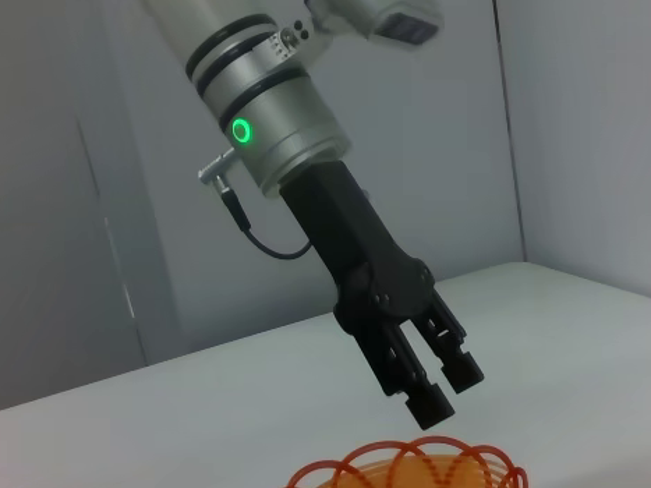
[request] What's the distance from my viewpoint to the point at (184, 452)?
[A] 133.7 cm
[B] 62.0 cm
[C] 288.0 cm
[reply] [B] 62.0 cm
[request] What's the distance from my viewpoint to the point at (137, 214)?
[A] 55.9 cm
[B] 88.1 cm
[C] 138.9 cm
[D] 35.4 cm
[reply] [B] 88.1 cm
[request] What's the distance from my viewpoint to the point at (520, 410)?
[A] 20.2 cm
[B] 57.8 cm
[C] 11.9 cm
[D] 34.1 cm
[reply] [B] 57.8 cm
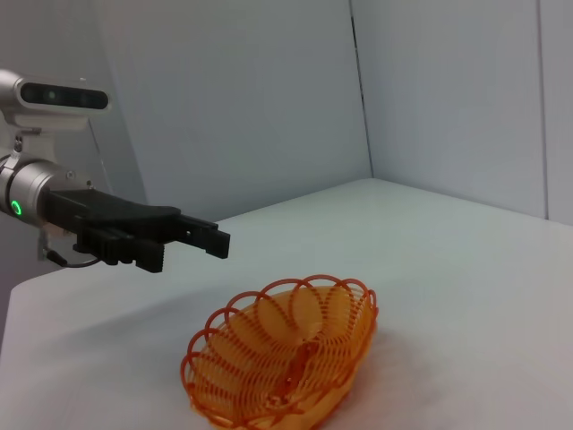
[request] What's the distance from my viewpoint to the point at (525, 182)?
[A] 44.8 cm
[B] 22.7 cm
[C] 31.9 cm
[D] 63.0 cm
[reply] [D] 63.0 cm
[request] What's the distance from my viewpoint to the point at (477, 417)?
[A] 34.2 cm
[B] 56.7 cm
[C] 94.3 cm
[reply] [A] 34.2 cm
[request] What's the distance from my viewpoint to the point at (497, 246)?
[A] 57.6 cm
[B] 27.2 cm
[C] 121.9 cm
[D] 257.9 cm
[reply] [A] 57.6 cm
